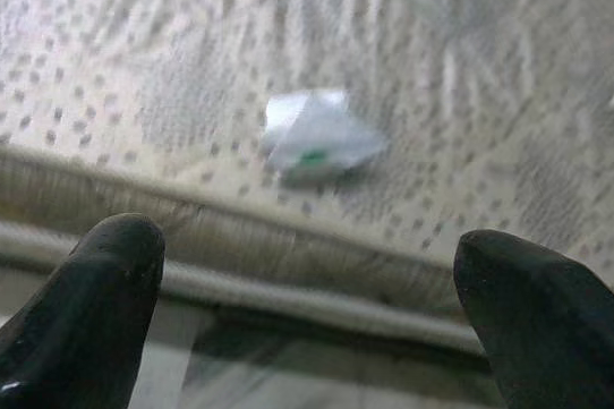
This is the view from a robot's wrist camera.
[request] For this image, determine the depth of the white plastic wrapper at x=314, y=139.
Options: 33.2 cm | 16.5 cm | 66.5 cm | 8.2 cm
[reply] 33.2 cm
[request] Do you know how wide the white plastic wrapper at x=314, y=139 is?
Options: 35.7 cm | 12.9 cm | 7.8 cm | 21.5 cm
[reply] 7.8 cm
